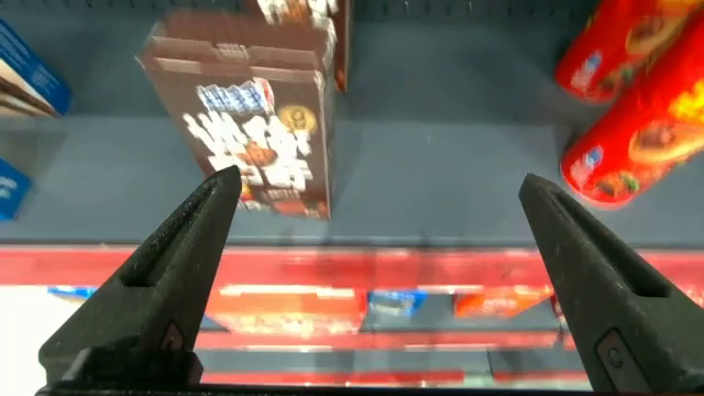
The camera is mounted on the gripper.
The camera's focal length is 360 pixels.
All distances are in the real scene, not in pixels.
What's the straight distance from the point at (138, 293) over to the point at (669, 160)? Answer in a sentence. The vector from the point at (138, 293) to the point at (669, 160) has a length of 33.3 cm.
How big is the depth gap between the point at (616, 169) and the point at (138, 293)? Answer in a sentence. Relative to the camera, the point at (616, 169) is deeper than the point at (138, 293) by 20.7 cm.
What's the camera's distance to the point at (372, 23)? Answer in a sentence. The z-distance from the camera to the point at (372, 23) is 43.6 cm.
